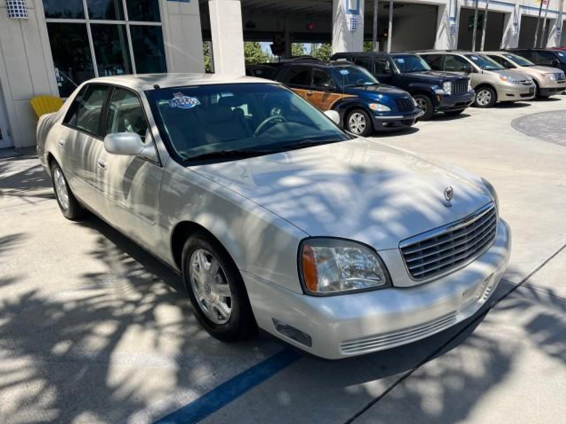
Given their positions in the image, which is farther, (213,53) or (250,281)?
(213,53)

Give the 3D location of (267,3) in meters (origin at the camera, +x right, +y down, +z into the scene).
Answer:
(-0.77, -10.48, 23.38)

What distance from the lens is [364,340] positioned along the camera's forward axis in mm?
2285

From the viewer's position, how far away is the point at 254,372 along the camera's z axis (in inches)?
107

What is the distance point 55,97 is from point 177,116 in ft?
26.2

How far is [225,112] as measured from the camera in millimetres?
3594

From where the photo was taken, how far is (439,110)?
12.2 meters

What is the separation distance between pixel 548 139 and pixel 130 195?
870 cm

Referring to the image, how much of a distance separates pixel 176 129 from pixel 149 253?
3.90 feet

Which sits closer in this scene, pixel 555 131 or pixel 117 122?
pixel 117 122

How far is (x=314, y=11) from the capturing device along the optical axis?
2721 centimetres

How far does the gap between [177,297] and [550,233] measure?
356cm

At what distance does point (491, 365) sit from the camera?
2701mm

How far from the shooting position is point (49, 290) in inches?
147

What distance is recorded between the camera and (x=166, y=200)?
10.1ft

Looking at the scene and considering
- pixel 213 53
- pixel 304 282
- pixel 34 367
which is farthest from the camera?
pixel 213 53

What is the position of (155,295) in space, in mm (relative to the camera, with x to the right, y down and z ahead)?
(-988, 643, 3597)

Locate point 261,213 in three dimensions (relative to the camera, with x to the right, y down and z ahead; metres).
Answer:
(-0.12, 0.01, 2.48)

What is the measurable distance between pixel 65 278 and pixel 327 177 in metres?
2.47

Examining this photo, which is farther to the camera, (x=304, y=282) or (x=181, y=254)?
(x=181, y=254)

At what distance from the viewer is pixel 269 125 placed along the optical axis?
3727mm

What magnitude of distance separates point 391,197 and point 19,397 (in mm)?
2345

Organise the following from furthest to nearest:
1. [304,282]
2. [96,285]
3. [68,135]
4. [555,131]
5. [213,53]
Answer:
[213,53]
[555,131]
[68,135]
[96,285]
[304,282]
